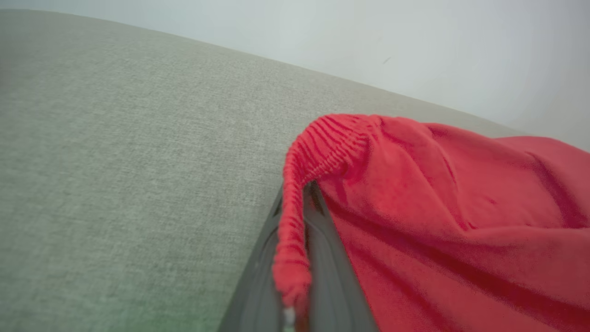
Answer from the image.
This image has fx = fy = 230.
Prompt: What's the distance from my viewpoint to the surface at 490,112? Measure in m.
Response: approx. 0.538 m

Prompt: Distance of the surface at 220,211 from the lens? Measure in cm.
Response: approx. 12.1 cm

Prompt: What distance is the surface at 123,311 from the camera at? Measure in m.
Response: approx. 0.086 m

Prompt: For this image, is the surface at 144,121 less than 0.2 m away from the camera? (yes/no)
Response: yes

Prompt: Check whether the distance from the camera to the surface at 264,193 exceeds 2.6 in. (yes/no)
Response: yes

